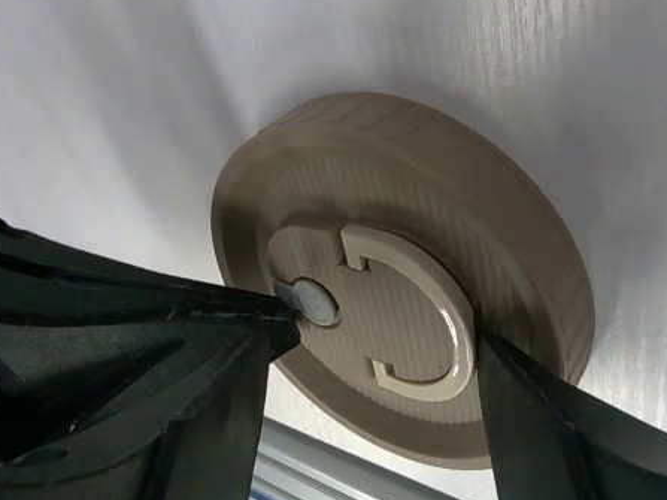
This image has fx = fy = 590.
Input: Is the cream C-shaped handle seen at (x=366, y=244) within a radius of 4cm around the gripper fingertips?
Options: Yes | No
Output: Yes
